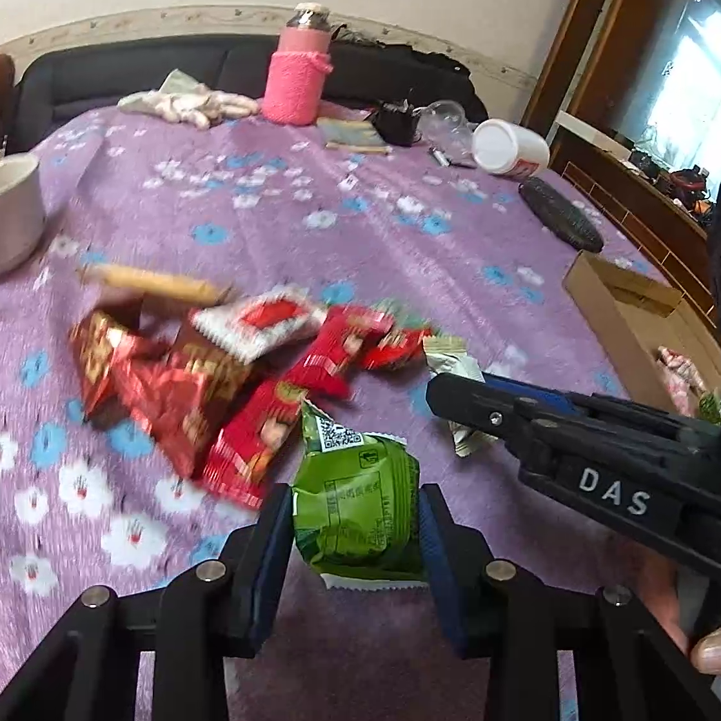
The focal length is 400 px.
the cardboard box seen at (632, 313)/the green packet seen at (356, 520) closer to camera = the green packet
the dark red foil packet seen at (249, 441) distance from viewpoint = 0.147 m
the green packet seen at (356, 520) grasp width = 0.036 m
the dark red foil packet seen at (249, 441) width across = 0.023 m
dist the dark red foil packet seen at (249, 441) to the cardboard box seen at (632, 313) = 0.407 m
